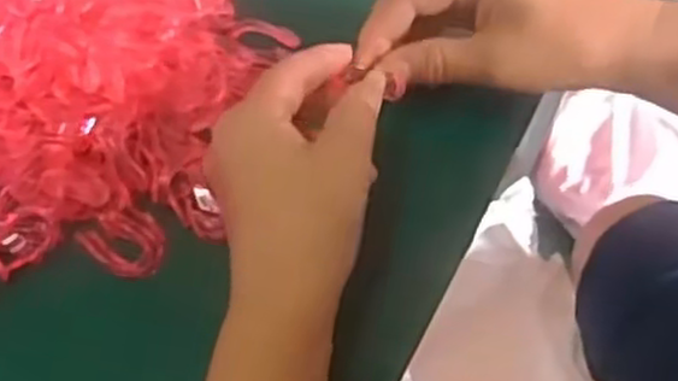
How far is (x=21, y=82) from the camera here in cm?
39.5

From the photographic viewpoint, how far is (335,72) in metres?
0.389

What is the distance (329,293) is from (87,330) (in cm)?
13.0

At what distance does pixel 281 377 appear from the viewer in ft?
0.990

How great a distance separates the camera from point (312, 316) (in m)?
0.316

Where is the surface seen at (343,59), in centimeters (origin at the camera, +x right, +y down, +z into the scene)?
(0.0, -5.7, 39.4)

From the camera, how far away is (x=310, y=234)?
1.061 feet

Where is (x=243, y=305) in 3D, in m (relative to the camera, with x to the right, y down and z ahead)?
(-0.035, 0.042, 0.309)

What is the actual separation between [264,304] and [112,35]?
0.177m

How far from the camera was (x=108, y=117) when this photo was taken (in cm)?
39.4

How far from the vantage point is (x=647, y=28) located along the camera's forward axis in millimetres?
390

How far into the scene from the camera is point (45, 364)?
363mm

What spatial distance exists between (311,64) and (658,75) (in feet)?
0.492

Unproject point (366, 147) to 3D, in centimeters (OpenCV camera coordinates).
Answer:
(1.0, -1.7, 35.5)

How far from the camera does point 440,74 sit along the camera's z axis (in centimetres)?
39.8
